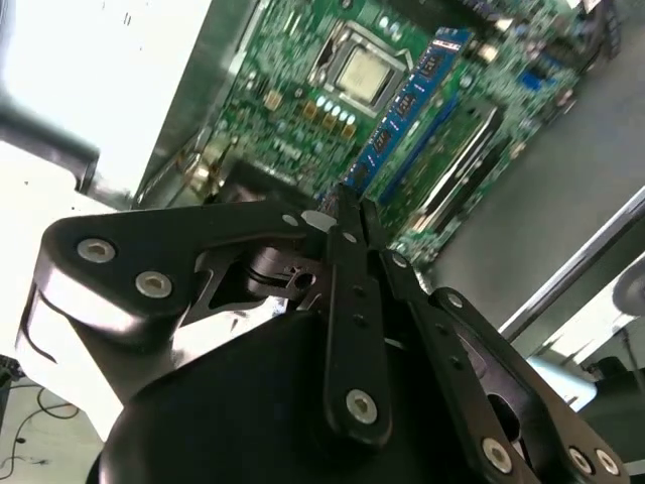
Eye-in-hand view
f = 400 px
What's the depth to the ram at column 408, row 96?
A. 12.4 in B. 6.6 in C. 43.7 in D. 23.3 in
B. 6.6 in
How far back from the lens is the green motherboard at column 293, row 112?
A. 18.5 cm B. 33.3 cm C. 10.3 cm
B. 33.3 cm
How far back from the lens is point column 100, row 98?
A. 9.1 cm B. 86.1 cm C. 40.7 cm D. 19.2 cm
D. 19.2 cm
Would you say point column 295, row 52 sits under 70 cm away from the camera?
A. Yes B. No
A. Yes
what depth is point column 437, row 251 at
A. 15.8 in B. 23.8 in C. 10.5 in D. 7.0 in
A. 15.8 in
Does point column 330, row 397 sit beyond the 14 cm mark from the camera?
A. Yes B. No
B. No
